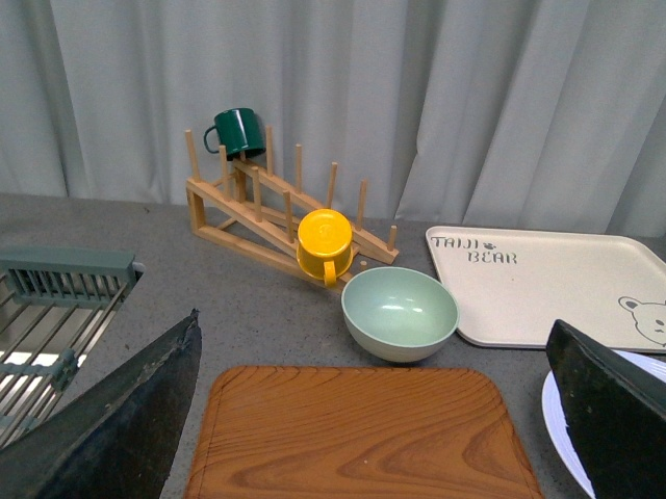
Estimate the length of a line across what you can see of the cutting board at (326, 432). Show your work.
True span: about 30.1 cm
Edge pixels: (201, 432), (515, 432)
Span in pixels = 515 - 201 = 314 px
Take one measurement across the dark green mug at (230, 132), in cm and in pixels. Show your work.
True span: about 7.1 cm
Edge pixels: (225, 111), (237, 155)
Span in pixels = sqrt((237 - 225)^2 + (155 - 111)^2) = 46 px
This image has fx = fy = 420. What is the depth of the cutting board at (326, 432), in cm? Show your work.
Depth = focal length * true span / span in pixels = 420 * 30.1 / 314 = 40.3 cm
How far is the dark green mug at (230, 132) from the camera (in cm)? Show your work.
Depth = focal length * true span / span in pixels = 420 * 7.1 / 46 = 64.8 cm
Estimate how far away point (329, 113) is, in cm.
67.2
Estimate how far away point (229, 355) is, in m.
0.477
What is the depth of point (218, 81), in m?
0.651
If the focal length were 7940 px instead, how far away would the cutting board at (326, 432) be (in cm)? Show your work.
Depth = focal length * true span / span in pixels = 7940 * 30.1 / 314 = 761.1 cm
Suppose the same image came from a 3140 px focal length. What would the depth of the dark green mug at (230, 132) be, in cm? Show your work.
Depth = focal length * true span / span in pixels = 3140 * 7.1 / 46 = 484.7 cm
